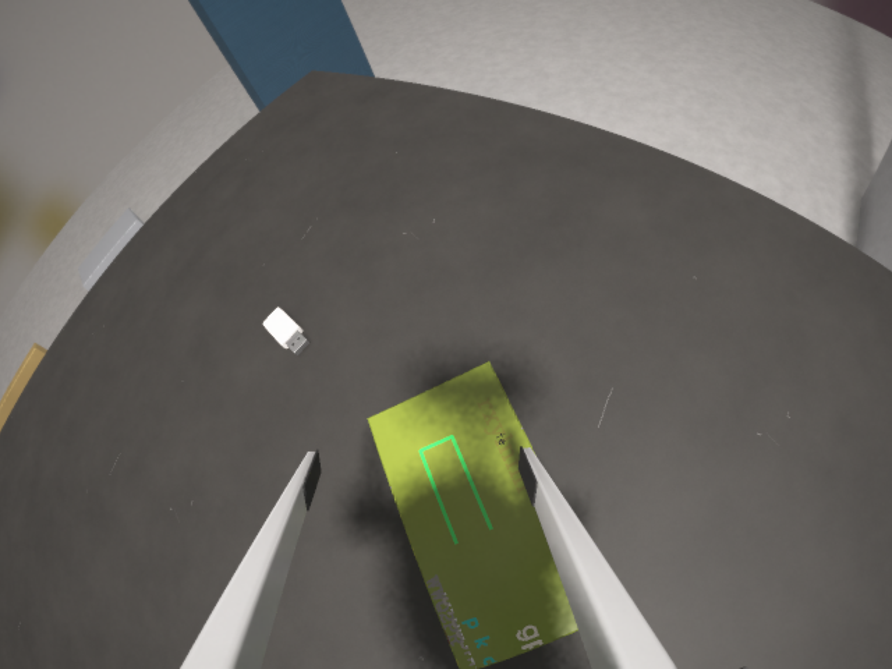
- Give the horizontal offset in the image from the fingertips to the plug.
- left by 8.6 centimeters
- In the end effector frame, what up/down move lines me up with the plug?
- up by 0.3 centimeters
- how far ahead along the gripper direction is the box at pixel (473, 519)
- 2.6 centimeters
